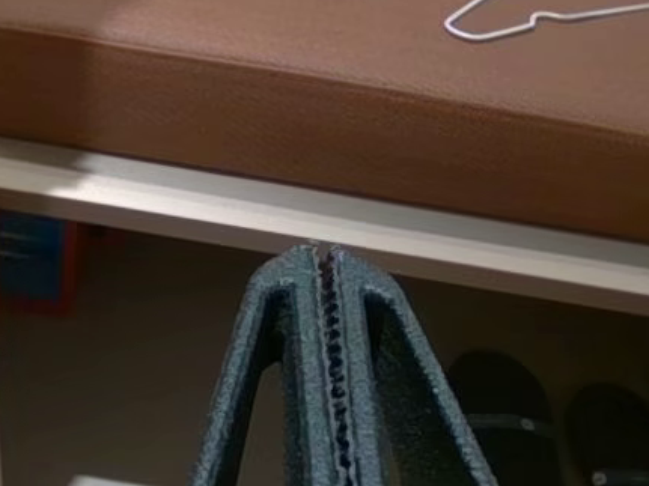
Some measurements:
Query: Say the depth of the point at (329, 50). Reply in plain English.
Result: The point at (329, 50) lies at roughly 665 mm from the camera.
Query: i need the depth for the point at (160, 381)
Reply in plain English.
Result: The point at (160, 381) is at a depth of 1015 mm.
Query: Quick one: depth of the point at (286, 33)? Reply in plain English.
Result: The picture puts the point at (286, 33) at a depth of 675 mm.
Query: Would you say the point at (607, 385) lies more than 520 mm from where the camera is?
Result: Yes.
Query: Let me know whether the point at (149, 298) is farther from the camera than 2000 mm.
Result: No.
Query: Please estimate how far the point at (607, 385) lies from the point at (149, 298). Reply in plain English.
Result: A straight line from the point at (607, 385) to the point at (149, 298) would be 516 mm long.
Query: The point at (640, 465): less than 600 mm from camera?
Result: No.
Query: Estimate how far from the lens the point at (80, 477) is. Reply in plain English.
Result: The distance from the camera to the point at (80, 477) is 911 mm.
